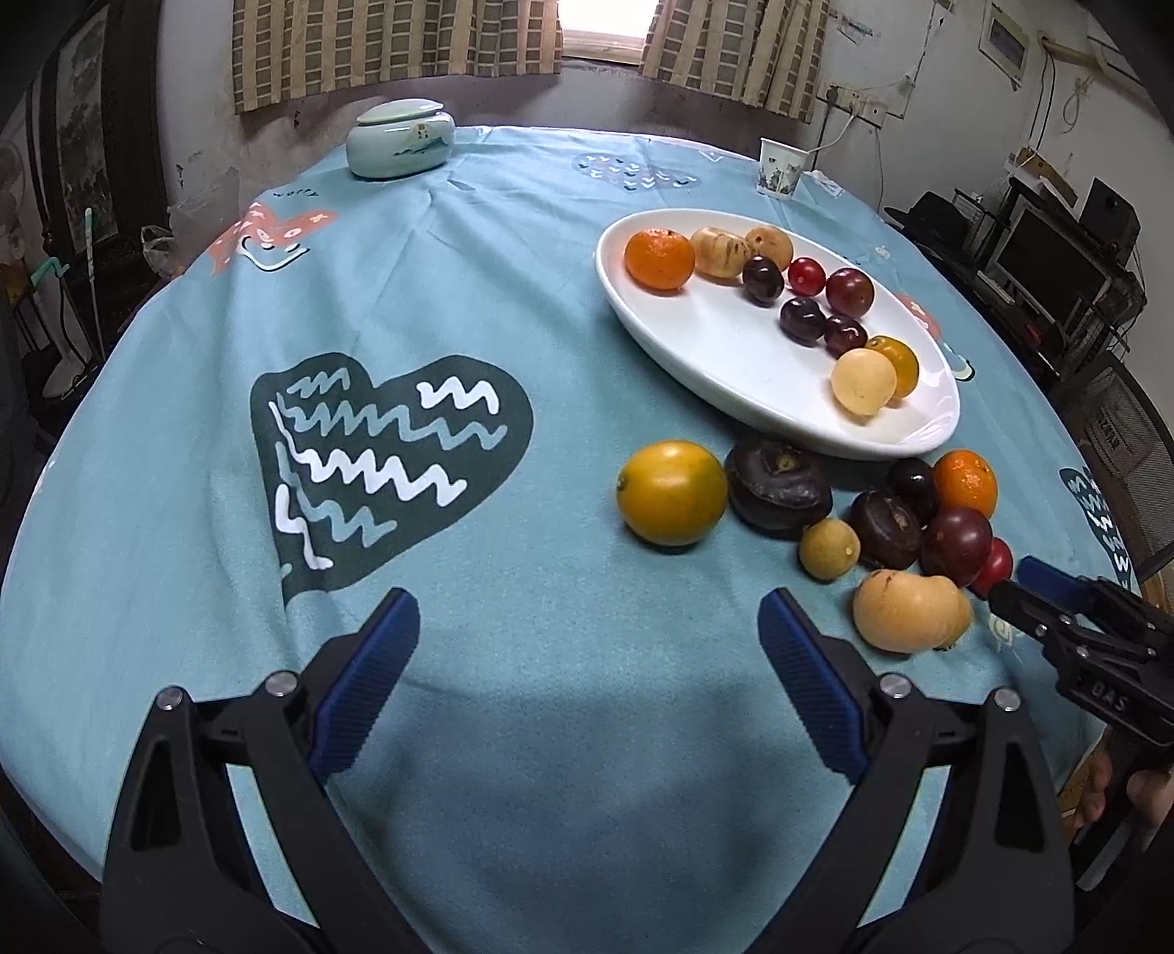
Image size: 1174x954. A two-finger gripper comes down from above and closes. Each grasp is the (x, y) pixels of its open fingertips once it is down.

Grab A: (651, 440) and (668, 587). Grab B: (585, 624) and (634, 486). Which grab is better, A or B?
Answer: A

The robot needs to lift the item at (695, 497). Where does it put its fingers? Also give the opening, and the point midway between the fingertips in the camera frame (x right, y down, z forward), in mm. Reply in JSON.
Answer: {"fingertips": [[652, 437], [677, 592]], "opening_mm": 70, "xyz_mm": [29, 16, 169]}

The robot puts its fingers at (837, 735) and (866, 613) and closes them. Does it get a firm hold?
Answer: No

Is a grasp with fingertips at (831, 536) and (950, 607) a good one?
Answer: No

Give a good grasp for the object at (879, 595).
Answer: [[889, 702], [890, 555]]

